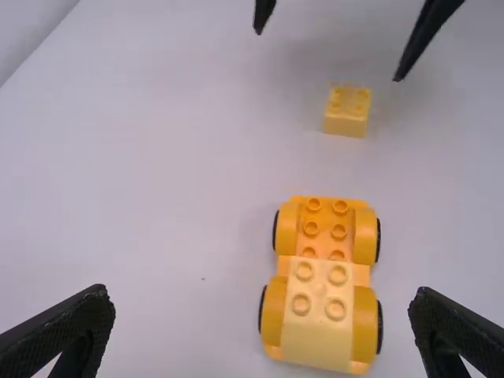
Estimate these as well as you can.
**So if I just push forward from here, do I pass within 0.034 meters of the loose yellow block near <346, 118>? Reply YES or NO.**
NO

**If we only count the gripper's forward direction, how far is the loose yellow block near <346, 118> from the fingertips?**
About 0.159 meters

